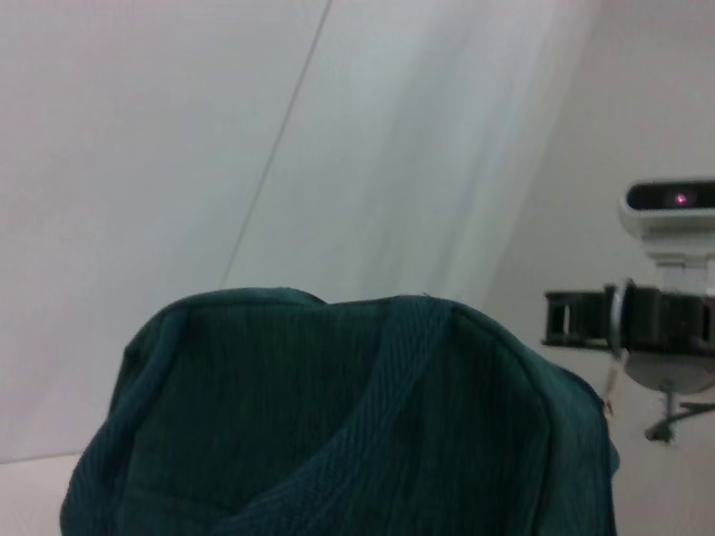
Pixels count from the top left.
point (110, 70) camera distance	45.5 cm.
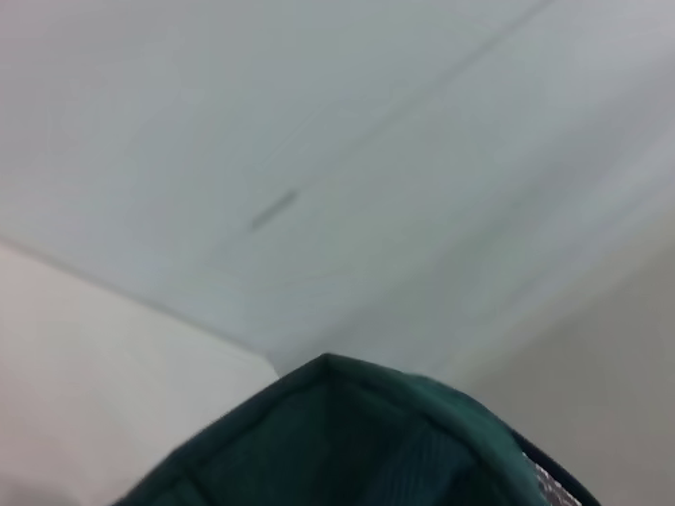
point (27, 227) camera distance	48.5 cm.
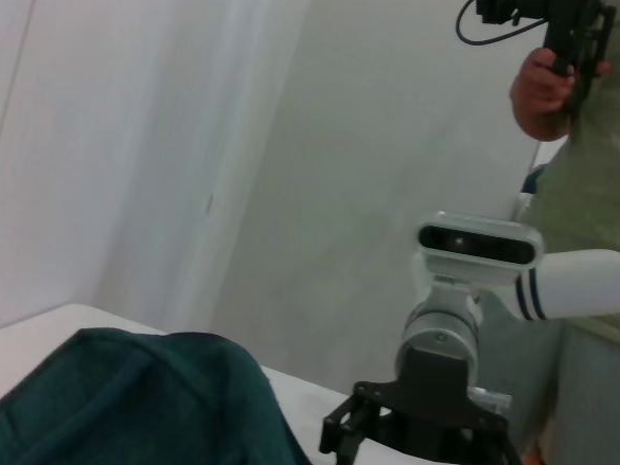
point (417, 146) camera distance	175.4 cm.
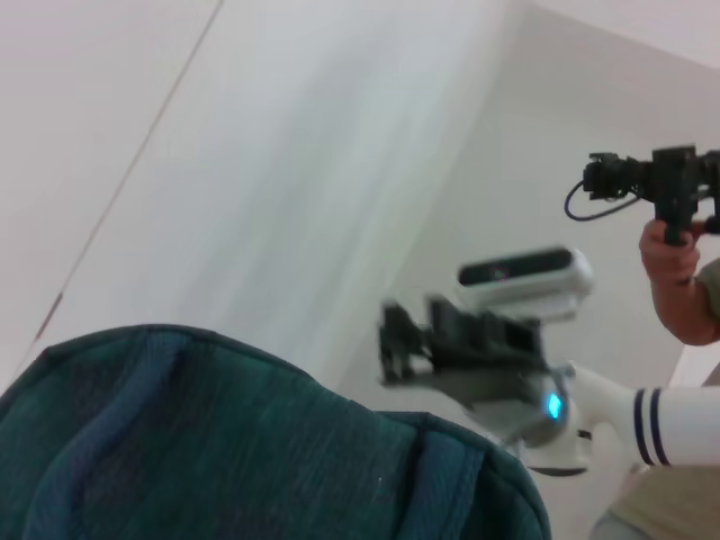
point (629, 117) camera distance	173.5 cm.
